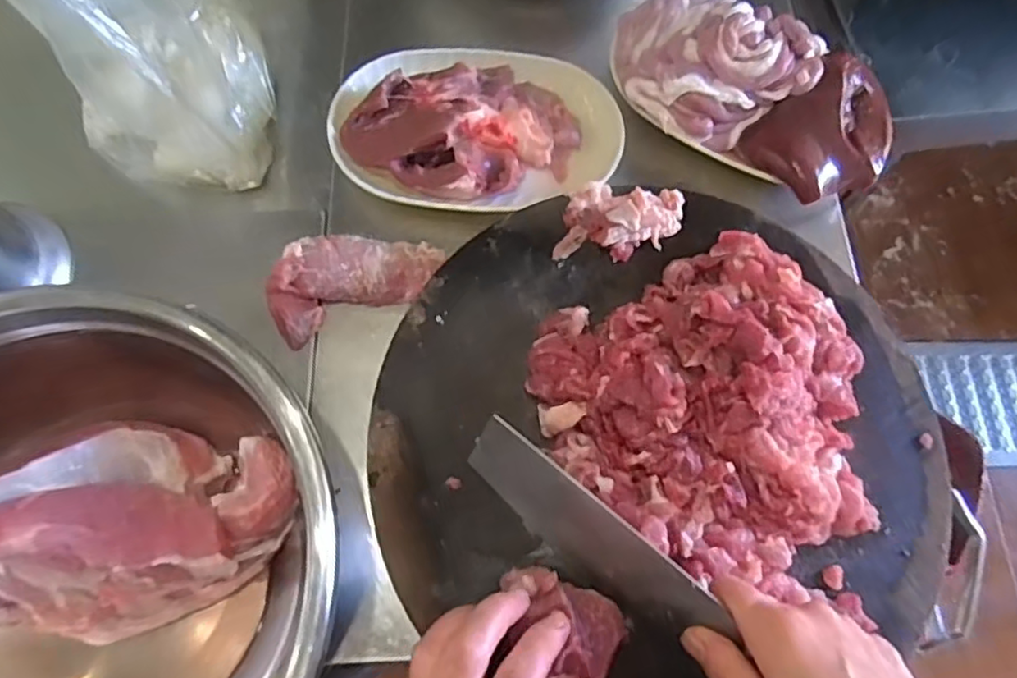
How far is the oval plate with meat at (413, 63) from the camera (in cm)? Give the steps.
Opposite edges: (327, 122), (625, 139)
True span ≈ 22.8 cm
Apparent span = √((625 − 327)² + (139 − 122)²) = 298 px
Focal length ≈ 650 px
Distance from the camera = focal length × true span / apparent span = 650 × 22.8 / 298 = 49.7 cm
